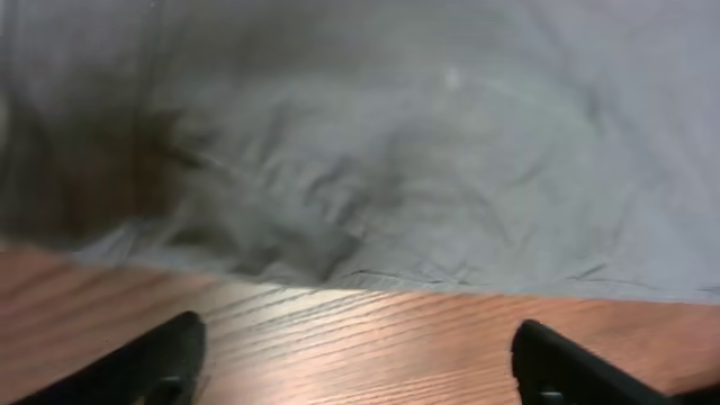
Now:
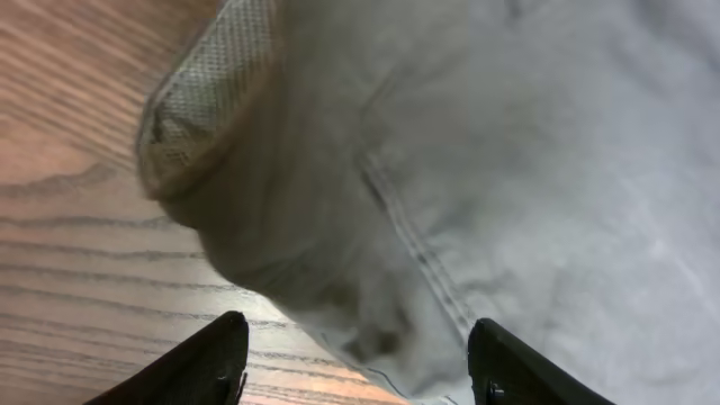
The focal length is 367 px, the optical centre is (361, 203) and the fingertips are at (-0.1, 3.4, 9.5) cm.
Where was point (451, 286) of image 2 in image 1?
[300, 192]
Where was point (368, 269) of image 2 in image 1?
[229, 211]
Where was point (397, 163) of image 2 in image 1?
[196, 132]
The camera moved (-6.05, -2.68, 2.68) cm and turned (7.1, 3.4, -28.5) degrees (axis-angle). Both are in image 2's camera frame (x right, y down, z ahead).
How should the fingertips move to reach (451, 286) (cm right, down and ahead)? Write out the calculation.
In image 1: (300, 192)
Lens distortion: small
Without the rotation = (300, 192) rotated by (-7.1, -3.4, 28.5) degrees = (280, 202)
Shift in x = 280 - 451 = -171 px
Pixels from centre = 280 - 361 = -81 px
Depth = (focal length × move right - pixels from centre × move ahead) / shift = (367 × (-6.05) - (-81) × 2.68) / (-171) = (-2220.35 - (-217.08)) / (-171) = -2003.27 / (-171) = 11.7 cm
Right of the camera = (x - centre x) × depth / focal length = (451 - 361) × 11.7 / 367 = 2.9 cm
Down from the camera = (y - centre y) × depth / focal length = (286 - 203) × 11.7 / 367 = 2.6 cm
Offset = (right, down, depth) - fingertips = (2.9, 2.6, 11.7) - (-0.1, 3.4, 9.5) = (3.0, -0.8, 2.2) cm
If I closed now, would that point be between the fingertips? no
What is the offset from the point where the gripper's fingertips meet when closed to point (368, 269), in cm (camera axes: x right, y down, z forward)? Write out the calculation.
In image 1: (229, 211)
Lens distortion: small
Without the rotation = (229, 211) rotated by (-7.1, -3.4, 28.5) degrees = (206, 185)
Shift in x = 206 - 368 = -162 px
Pixels from centre = 206 - 361 = -155 px
Depth = (focal length × move right - pixels from centre × move ahead) / shift = (367 × (-6.05) - (-155) × 2.68) / (-162) = (-2220.35 - (-415.4)) / (-162) = -1804.95 / (-162) = 11.1 cm
Right of the camera = (x - centre x) × depth / focal length = (368 - 361) × 11.1 / 367 = 0.2 cm
Down from the camera = (y - centre y) × depth / focal length = (269 - 203) × 11.1 / 367 = 2.0 cm
Offset = (right, down, depth) - fingertips = (0.2, 2.0, 11.1) - (-0.1, 3.4, 9.5) = (0.3, -1.4, 1.6) cm
If I closed now, would that point be between the fingertips? no
